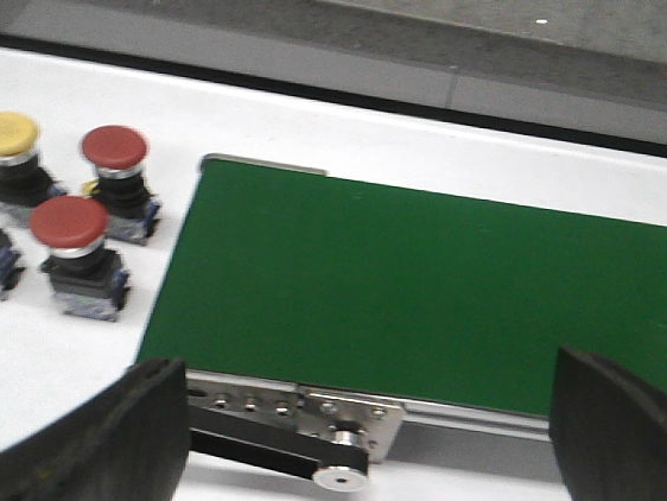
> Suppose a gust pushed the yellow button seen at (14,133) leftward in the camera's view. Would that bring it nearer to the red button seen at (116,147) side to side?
no
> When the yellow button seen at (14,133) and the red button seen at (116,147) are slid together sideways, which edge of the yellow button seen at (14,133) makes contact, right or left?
right
